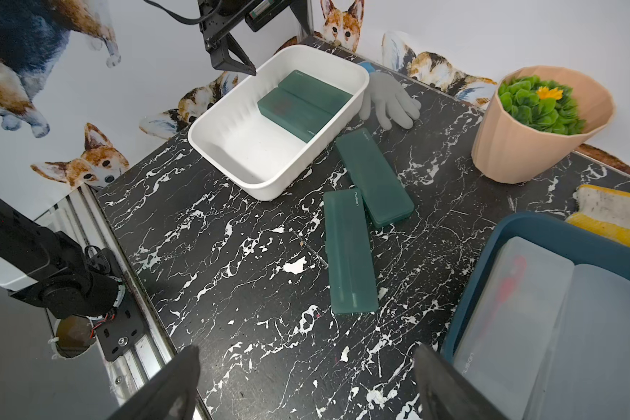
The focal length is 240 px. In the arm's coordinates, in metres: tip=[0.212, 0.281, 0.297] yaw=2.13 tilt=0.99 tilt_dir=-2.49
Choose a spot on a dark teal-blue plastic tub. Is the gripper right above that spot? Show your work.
Dark teal-blue plastic tub: pixel (573, 242)
Spot straight below the gripper: (338, 366)
Gap right in the image: about 0.307 m
Gap up in the image: about 0.127 m
Image right, in the arm's axes = (cos(yaw), sin(yaw)) = (cos(2.13), sin(2.13)) = (-0.531, 0.848)
Image up, in the arm's axes = (-sin(yaw), cos(yaw)) = (-0.848, -0.531)
Move = gap right * image right + gap up * image up = 0.307 * (-0.531, 0.848) + 0.127 * (-0.848, -0.531) = (-0.271, 0.193) m
Target = tip + move = (0.212, 0.281) + (-0.271, 0.193) = (-0.059, 0.474) m
Distance to move = sqrt((-0.271)^2 + 0.193^2) = 0.333 m
Lined up (within 0.02 m)? 0.333 >= 0.02, so no
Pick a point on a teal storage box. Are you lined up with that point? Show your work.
Teal storage box: pixel (349, 260)
Spot straight below the gripper: (338, 366)
Gap right in the image: about 0.026 m
Gap up in the image: about 0.134 m
Image right, in the arm's axes = (cos(yaw), sin(yaw)) = (cos(2.13), sin(2.13)) = (-0.531, 0.848)
Image up, in the arm's axes = (-sin(yaw), cos(yaw)) = (-0.848, -0.531)
Move = gap right * image right + gap up * image up = 0.026 * (-0.531, 0.848) + 0.134 * (-0.848, -0.531) = (-0.127, -0.049) m
Target = tip + move = (0.212, 0.281) + (-0.127, -0.049) = (0.085, 0.232) m
Distance to move = sqrt((-0.127)^2 + (-0.049)^2) = 0.136 m
Lined up (within 0.02 m)? 0.136 >= 0.02, so no
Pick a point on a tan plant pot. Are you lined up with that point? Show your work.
Tan plant pot: pixel (515, 152)
Spot straight below the gripper: (338, 366)
Gap right in the image: about 0.279 m
Gap up in the image: about 0.256 m
Image right, in the arm's axes = (cos(yaw), sin(yaw)) = (cos(2.13), sin(2.13)) = (-0.531, 0.848)
Image up, in the arm's axes = (-sin(yaw), cos(yaw)) = (-0.848, -0.531)
Move = gap right * image right + gap up * image up = 0.279 * (-0.531, 0.848) + 0.256 * (-0.848, -0.531) = (-0.365, 0.101) m
Target = tip + move = (0.212, 0.281) + (-0.365, 0.101) = (-0.153, 0.382) m
Distance to move = sqrt((-0.365)^2 + 0.101^2) = 0.379 m
Lined up (within 0.02 m)? 0.379 >= 0.02, so no
